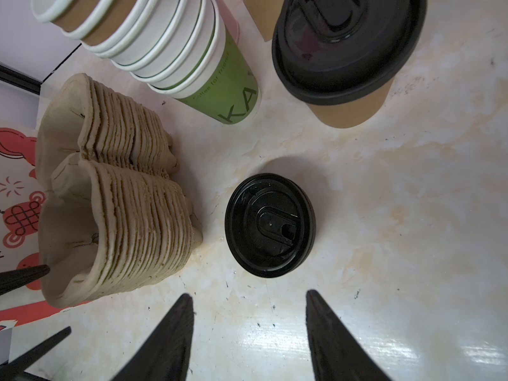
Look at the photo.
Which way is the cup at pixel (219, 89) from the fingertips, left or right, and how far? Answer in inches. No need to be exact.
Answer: Left 1 inch
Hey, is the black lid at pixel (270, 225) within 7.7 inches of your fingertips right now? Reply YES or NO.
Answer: YES
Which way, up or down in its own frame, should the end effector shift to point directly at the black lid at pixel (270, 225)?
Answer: Down
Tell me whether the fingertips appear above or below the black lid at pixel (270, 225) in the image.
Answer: Below
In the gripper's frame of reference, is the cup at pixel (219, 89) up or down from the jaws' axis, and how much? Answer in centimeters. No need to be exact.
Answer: Up 7 centimeters
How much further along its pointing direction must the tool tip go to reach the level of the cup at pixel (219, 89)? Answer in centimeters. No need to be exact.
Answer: 15 centimeters
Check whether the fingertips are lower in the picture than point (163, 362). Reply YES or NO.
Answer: NO
